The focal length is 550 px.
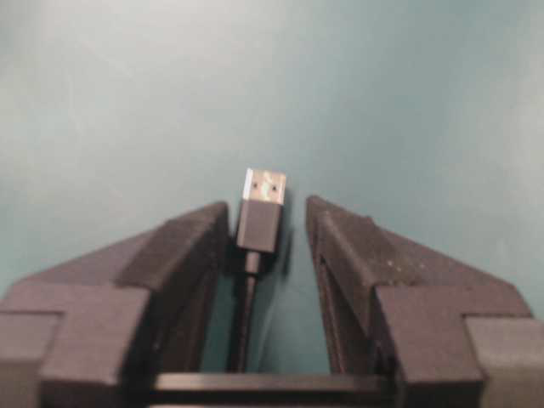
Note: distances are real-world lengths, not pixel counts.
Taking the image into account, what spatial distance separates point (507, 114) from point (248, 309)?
0.318 ft

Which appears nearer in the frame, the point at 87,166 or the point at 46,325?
the point at 46,325

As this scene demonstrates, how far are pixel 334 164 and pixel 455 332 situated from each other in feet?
0.299

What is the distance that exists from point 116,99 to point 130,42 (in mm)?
24

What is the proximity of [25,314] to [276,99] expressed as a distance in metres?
0.117

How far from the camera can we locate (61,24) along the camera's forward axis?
0.631 feet

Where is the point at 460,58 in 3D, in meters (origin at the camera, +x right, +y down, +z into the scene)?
(0.062, -0.050, 0.179)

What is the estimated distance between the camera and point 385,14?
0.621 feet

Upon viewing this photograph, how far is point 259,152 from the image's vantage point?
164mm

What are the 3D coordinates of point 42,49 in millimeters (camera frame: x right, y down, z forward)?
(-78, -55, 189)

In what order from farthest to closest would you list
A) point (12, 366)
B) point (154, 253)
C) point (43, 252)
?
point (43, 252), point (154, 253), point (12, 366)

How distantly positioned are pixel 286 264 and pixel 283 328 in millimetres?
28

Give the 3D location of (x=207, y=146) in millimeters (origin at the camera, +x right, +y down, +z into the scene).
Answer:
(-18, -19, 166)

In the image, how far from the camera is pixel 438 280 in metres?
0.087

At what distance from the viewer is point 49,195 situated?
6.25 inches

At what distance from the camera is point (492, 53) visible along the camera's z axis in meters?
0.180

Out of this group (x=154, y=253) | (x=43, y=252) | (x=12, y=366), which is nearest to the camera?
(x=12, y=366)

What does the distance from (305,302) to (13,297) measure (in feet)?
0.252

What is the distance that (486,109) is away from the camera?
0.551 ft

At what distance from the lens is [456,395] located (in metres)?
0.067

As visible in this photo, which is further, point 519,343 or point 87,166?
point 87,166

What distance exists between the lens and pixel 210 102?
0.176 meters
